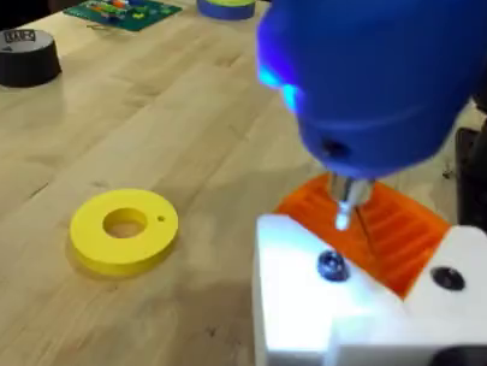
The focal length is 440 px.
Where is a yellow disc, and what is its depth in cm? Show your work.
Pixel: (116, 257)
Edges: (70, 232), (176, 232)
Span in pixels = 176 - 70 = 106 px
Physical span ≈ 8.5 cm
Distance = focal length * physical span / span in pixels = 440 * 8.5 / 106 = 35.3 cm
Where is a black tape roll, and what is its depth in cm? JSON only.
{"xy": [22, 55], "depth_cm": 54.7}
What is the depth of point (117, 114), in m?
0.54
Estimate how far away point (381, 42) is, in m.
0.07
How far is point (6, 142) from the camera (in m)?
0.47
